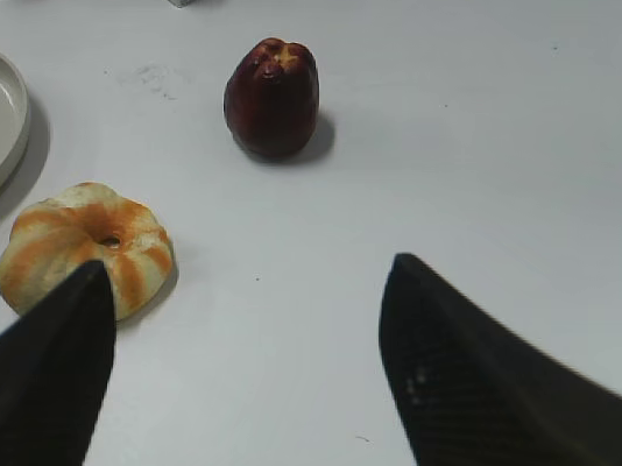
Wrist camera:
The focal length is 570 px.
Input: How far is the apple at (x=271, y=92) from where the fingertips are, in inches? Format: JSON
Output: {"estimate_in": 11.0}
